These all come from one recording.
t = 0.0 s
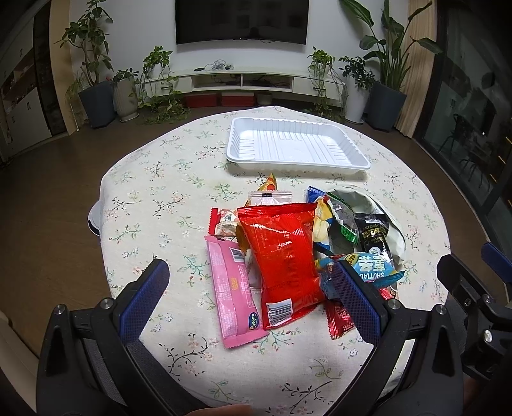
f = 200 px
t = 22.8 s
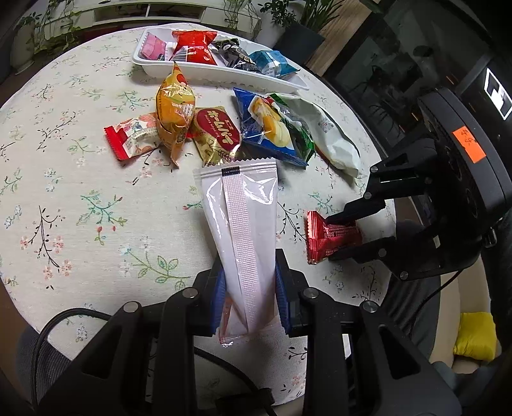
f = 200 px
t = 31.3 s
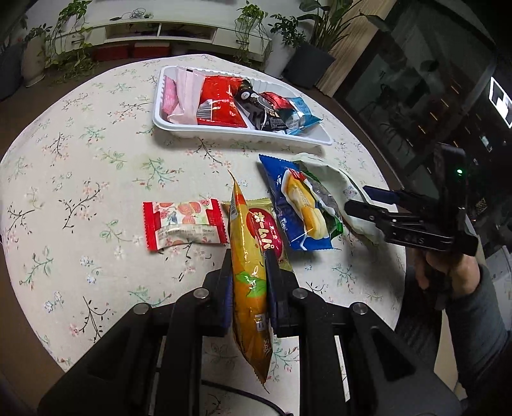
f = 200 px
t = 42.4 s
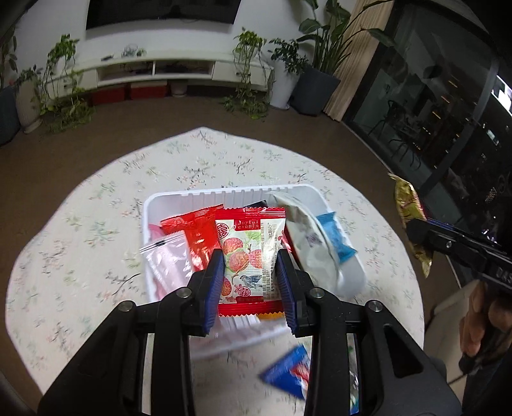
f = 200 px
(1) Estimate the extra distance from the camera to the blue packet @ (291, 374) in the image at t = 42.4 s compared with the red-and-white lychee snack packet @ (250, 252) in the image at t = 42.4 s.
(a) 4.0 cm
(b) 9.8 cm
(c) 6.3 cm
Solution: (a)
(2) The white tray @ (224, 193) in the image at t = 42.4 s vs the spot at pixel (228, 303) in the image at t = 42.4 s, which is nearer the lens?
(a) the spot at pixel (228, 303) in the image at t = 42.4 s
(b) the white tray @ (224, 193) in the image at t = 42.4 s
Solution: (a)
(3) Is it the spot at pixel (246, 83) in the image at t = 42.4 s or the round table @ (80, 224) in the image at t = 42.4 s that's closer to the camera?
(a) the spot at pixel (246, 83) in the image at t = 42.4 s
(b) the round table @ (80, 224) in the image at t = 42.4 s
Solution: (b)
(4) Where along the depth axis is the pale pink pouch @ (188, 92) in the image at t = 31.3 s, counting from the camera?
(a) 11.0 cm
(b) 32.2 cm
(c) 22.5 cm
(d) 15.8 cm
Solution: (c)
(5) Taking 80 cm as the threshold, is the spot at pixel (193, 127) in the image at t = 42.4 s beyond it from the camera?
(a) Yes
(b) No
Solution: (a)
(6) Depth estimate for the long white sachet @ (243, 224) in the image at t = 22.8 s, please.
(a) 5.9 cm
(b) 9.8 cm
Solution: (b)
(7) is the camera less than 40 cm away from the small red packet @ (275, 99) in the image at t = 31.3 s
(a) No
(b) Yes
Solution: (b)
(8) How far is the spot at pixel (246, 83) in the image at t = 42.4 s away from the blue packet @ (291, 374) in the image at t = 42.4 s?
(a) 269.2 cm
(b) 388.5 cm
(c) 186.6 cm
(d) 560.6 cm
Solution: (c)
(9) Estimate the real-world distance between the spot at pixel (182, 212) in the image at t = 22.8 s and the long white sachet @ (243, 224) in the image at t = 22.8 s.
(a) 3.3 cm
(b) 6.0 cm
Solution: (b)
